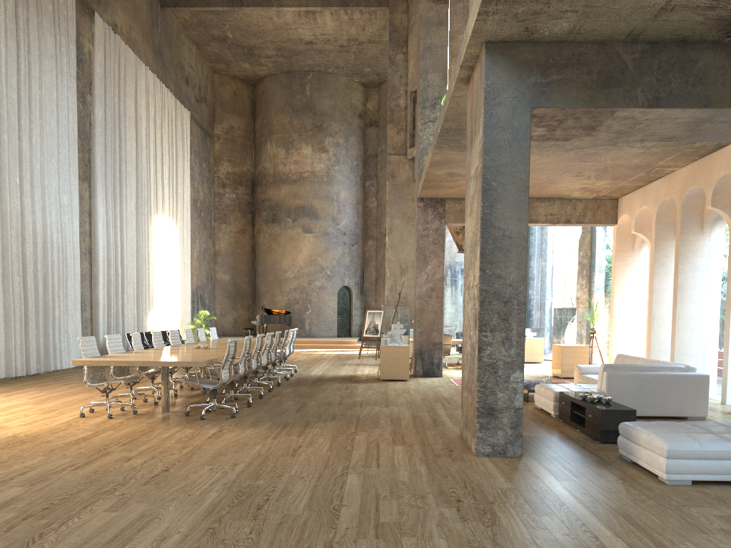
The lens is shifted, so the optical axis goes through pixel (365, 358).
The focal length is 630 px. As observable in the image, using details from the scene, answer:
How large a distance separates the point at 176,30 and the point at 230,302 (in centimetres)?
1072

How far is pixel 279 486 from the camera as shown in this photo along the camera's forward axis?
4.87 meters

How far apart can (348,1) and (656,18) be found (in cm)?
1739

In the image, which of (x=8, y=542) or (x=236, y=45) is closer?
(x=8, y=542)

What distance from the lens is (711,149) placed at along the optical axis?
933 centimetres

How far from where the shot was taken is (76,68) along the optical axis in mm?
14782

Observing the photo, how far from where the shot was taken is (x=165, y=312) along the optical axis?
67.2 ft

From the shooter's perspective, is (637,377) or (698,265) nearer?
(637,377)

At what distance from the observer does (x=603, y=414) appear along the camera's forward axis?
663cm

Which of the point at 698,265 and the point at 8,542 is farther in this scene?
the point at 698,265

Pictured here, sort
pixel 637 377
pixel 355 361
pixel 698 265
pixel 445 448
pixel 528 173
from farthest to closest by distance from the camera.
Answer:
pixel 355 361
pixel 698 265
pixel 637 377
pixel 445 448
pixel 528 173

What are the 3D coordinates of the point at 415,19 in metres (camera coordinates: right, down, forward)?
(1.56, -10.51, 19.43)

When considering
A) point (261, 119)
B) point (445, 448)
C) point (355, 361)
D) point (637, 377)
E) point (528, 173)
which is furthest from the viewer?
point (261, 119)

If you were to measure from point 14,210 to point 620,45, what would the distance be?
11087mm

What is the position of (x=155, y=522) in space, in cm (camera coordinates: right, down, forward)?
(-135, 105, 402)

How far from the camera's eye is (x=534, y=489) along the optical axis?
16.0ft

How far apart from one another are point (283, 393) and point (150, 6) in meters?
15.4

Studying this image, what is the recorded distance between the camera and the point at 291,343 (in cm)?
1424

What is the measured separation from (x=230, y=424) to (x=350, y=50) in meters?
21.0

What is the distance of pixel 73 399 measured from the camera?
966cm

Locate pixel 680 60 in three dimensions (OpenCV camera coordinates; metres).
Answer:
(2.87, -2.72, 5.72)

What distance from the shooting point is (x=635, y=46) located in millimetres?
5721

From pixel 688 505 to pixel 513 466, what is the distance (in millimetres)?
1499
